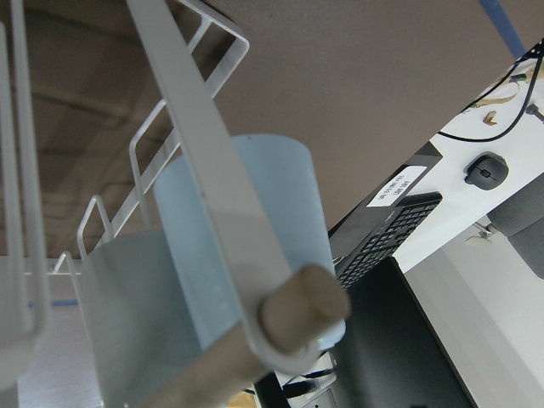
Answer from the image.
Of point (456, 202) and point (264, 24), the more distant from the viewpoint is point (456, 202).
By my estimate, point (1, 100) is 13.2 cm from the camera.
The range from the camera to point (16, 222) is 11.0 cm.
Point (114, 56) and point (264, 24) sit about 8.3 cm from each other.
Point (143, 72) lies at a distance from point (456, 202) of about 78.9 cm.
The distance from the camera to point (114, 56) comes out to 19.8 cm.
A string stretched from point (1, 100) to point (79, 111) would measure 8.4 cm.
